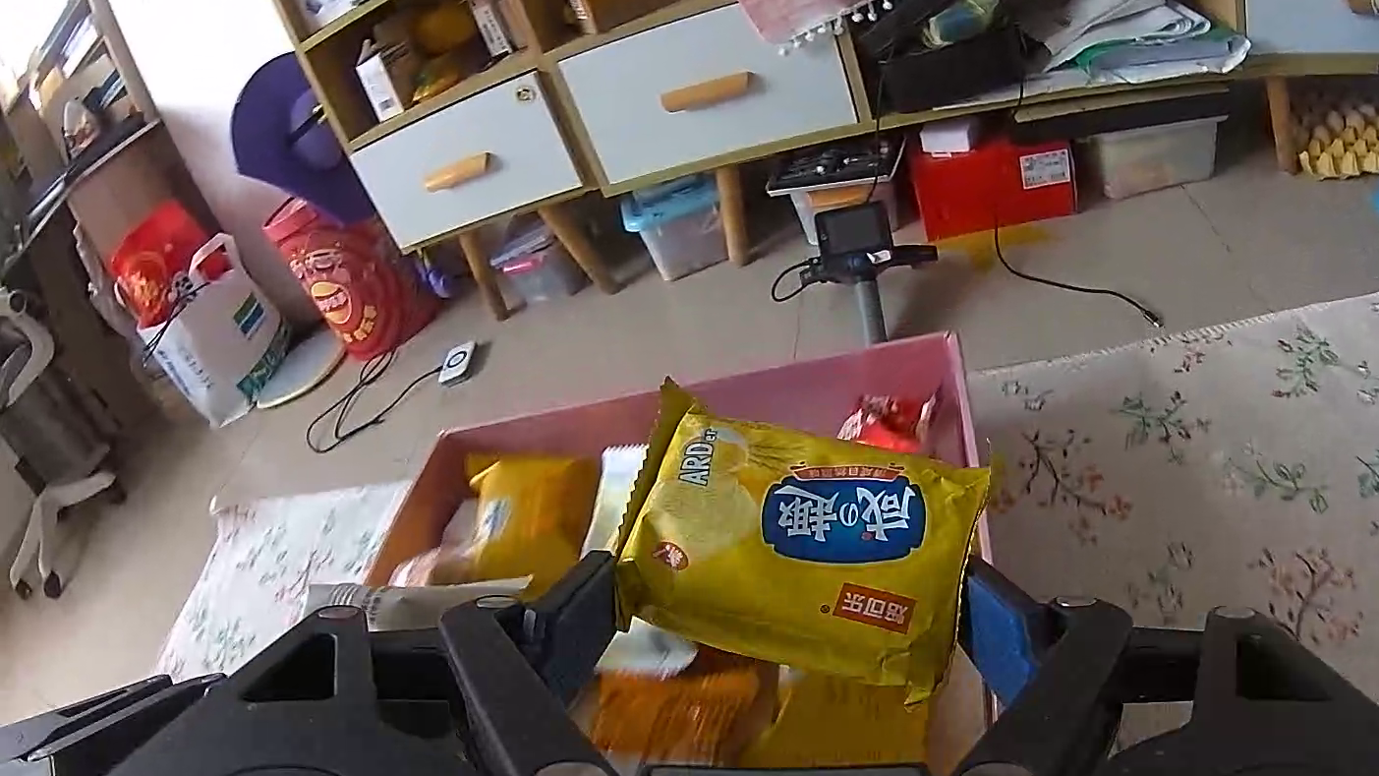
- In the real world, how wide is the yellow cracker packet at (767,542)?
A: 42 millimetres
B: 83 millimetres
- A
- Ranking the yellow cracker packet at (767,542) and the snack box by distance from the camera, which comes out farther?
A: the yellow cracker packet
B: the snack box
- B
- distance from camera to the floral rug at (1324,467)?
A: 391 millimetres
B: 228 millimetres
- B
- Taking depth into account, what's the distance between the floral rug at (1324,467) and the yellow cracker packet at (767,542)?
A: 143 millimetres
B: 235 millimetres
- B
